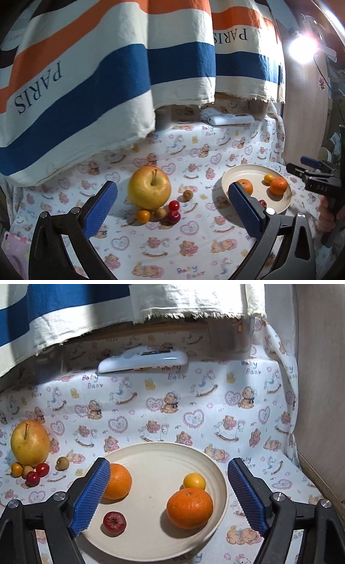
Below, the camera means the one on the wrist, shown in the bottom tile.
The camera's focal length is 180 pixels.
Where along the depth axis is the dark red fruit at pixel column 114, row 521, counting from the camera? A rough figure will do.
Approximately 0.17 m
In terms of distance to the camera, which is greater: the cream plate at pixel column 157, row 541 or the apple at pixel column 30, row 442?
The apple
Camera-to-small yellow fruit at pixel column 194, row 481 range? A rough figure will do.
Approximately 0.21 m
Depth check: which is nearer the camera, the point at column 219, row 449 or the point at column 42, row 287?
The point at column 42, row 287
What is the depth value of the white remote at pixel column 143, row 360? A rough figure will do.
Approximately 0.25 m
